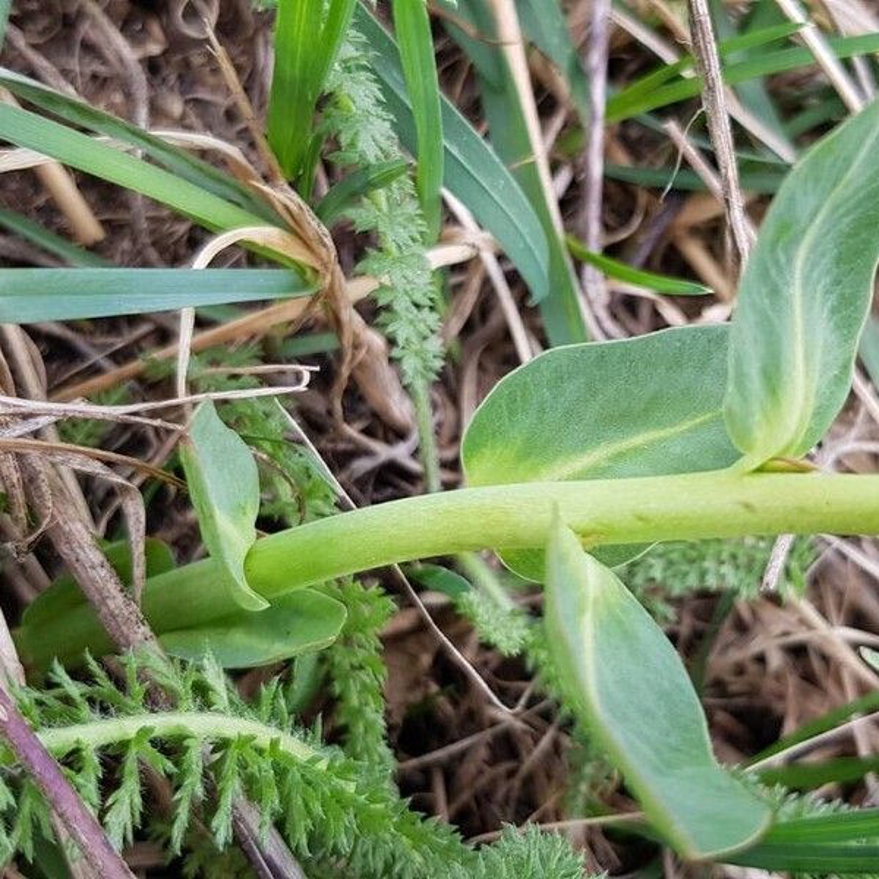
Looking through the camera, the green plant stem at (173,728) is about 0.23 metres away.
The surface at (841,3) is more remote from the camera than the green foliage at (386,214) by 0.04 metres.
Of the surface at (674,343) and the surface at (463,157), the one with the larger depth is the surface at (463,157).
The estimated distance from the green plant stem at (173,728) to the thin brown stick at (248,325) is 0.08 metres.
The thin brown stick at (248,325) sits 0.28 metres from the camera.
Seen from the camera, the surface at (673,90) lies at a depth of 0.30 metres.
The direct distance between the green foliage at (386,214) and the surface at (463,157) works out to 0.02 metres.
